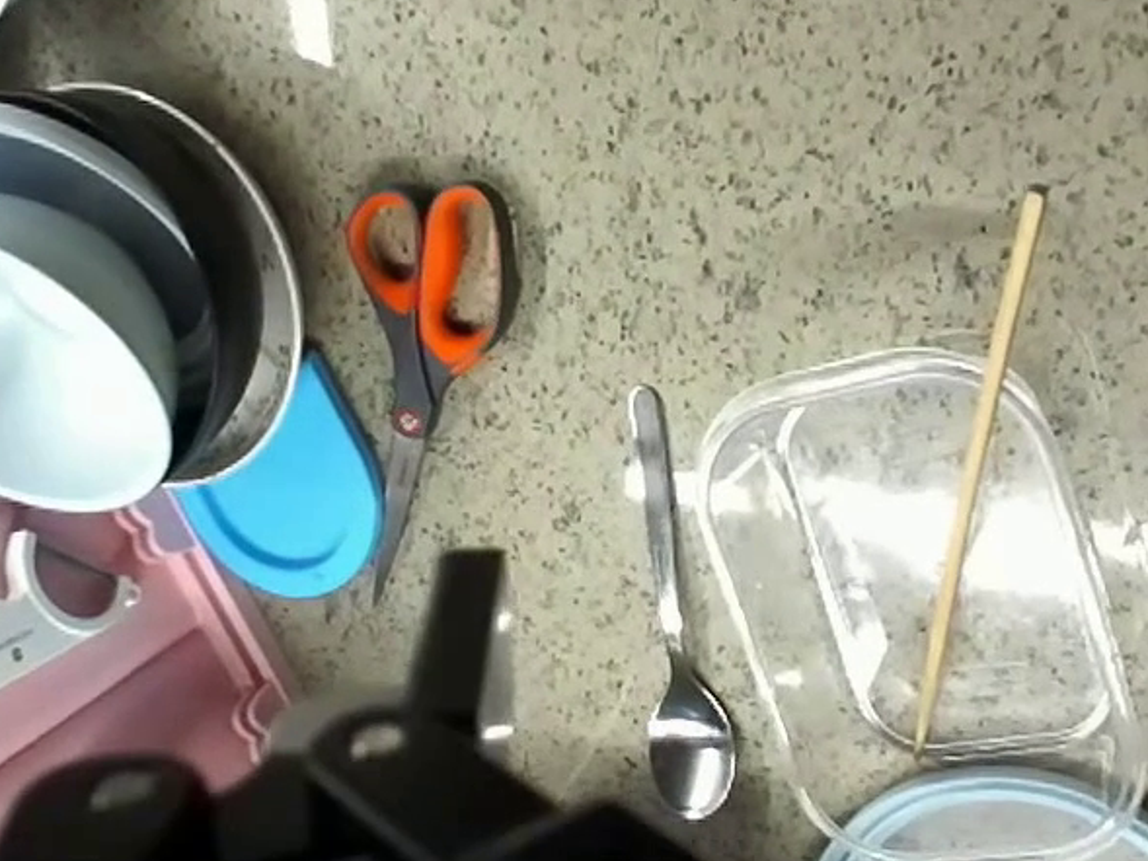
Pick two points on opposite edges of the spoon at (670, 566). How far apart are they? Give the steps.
True size ~ 18.4 cm
Opposite edges: (651, 389), (699, 819)
Size in the image = sqrt((699 - 651)**2 + (819 - 389)**2) = 433 px
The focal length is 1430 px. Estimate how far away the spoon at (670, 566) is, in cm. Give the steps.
Depth = focal length * true size / size in the image = 1430 * 18.4 / 433 = 60.8 cm
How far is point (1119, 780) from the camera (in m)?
0.55
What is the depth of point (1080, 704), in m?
0.55
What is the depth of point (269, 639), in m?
0.69
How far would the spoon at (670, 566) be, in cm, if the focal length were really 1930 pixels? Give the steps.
Depth = focal length * true size / size in the image = 1930 * 18.4 / 433 = 82.0 cm
